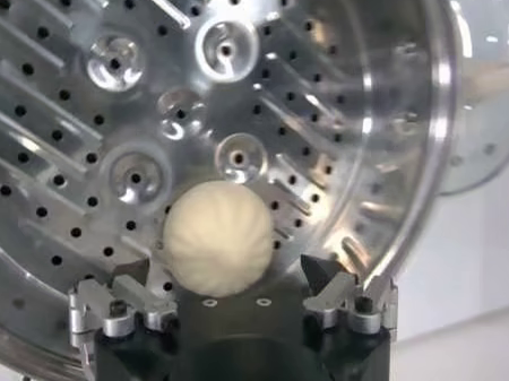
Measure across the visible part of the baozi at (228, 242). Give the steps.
Real size ≈ 7.4 cm
Edges: (164, 221), (272, 257)
Size in pixels = √((272 − 164)² + (257 − 221)²) = 114 px
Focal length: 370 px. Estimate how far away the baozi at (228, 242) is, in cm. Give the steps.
Distance from the camera = focal length × real size / size in pixels = 370 × 7.4 / 114 = 24.0 cm
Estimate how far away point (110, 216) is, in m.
0.245
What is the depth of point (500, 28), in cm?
46.7
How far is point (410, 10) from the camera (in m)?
0.217
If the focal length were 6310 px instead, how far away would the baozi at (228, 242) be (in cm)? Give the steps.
Distance from the camera = focal length × real size / size in pixels = 6310 × 7.4 / 114 = 409.6 cm
